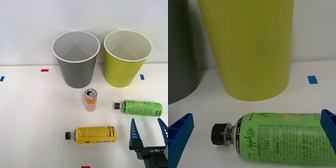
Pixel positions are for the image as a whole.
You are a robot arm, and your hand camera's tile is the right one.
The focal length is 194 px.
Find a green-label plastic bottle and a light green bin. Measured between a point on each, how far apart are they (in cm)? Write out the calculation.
Green-label plastic bottle: pixel (297, 138), depth ≈ 23.7 cm
Light green bin: pixel (252, 43), depth ≈ 34.5 cm
Gap in the image plane ≈ 13.9 cm
Depth gap = 34.5 − 23.7 = 10.8 cm
Straight-line distance = √(gap in the image plane² + depth gap²) = √(13.9² + 10.8²) = 17.6 cm
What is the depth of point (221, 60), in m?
0.391
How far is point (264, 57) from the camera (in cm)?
36.4
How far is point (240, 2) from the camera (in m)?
0.305
